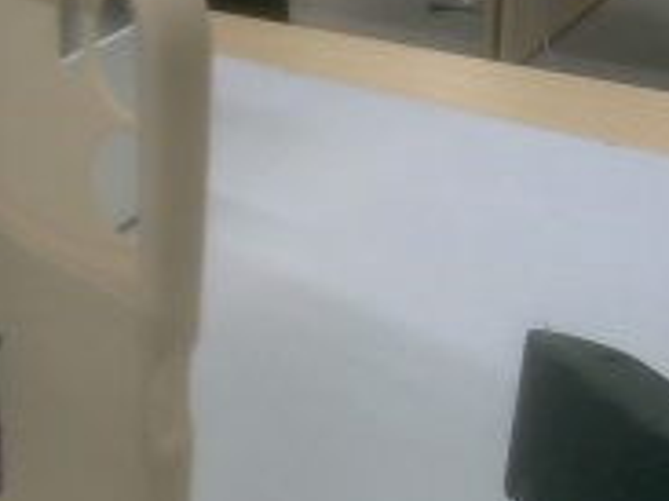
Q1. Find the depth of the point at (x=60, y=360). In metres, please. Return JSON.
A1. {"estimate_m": 0.153}

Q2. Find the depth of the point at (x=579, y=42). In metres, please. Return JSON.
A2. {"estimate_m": 2.092}

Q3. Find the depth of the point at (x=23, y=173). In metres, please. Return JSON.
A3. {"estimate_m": 0.145}

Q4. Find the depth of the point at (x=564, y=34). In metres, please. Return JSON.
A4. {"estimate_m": 2.124}

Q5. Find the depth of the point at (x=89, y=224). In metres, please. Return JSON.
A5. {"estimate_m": 0.138}

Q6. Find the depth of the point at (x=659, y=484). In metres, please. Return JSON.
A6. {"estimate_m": 0.079}

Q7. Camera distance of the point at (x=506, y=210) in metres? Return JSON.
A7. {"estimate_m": 0.377}

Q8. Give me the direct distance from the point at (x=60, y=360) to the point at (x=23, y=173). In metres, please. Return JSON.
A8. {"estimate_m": 0.038}

